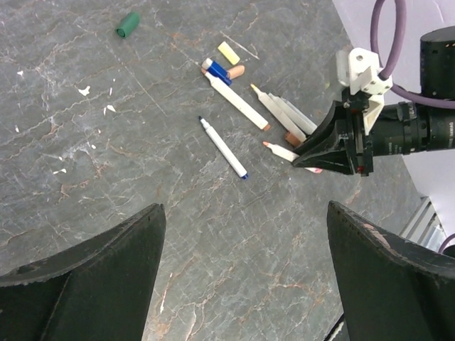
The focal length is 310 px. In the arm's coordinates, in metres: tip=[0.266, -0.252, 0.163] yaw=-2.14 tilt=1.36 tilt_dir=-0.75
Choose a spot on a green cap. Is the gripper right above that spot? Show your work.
Green cap: at (130, 21)
Spot straight below the gripper: (133, 251)
Offset right in the picture ≈ -0.042 m
Offset up in the picture ≈ 0.222 m
Picture right, in the arm's axes = (cos(yaw), sin(yaw)) = (cos(-2.14), sin(-2.14)) = (-0.539, -0.842)
Picture up, in the arm's axes = (-sin(yaw), cos(yaw)) = (0.842, -0.539)
Move = offset right × picture right + offset up × picture up = -0.042 × (-0.539, -0.842) + 0.222 × (0.842, -0.539) = (0.210, -0.084) m
Target = tip + move = (0.266, -0.252) + (0.210, -0.084) = (0.476, -0.336) m
Length of the move = √(0.210² + (-0.084)²) = 0.226 m
Lined up (within 0.02 m)? 0.226 ≥ 0.02, so no
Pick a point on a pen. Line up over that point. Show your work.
Pen: at (210, 131)
Spot straight below the gripper: (133, 251)
Offset right in the picture ≈ 0.062 m
Offset up in the picture ≈ 0.136 m
Picture right, in the arm's axes = (cos(yaw), sin(yaw)) = (cos(-2.14), sin(-2.14)) = (-0.539, -0.842)
Picture up, in the arm's axes = (-sin(yaw), cos(yaw)) = (0.842, -0.539)
Move = offset right × picture right + offset up × picture up = 0.062 × (-0.539, -0.842) + 0.136 × (0.842, -0.539) = (0.081, -0.126) m
Target = tip + move = (0.266, -0.252) + (0.081, -0.126) = (0.347, -0.378) m
Length of the move = √(0.081² + (-0.126)²) = 0.150 m
Already lined up (within 0.02 m)? 0.150 ≥ 0.02, so no
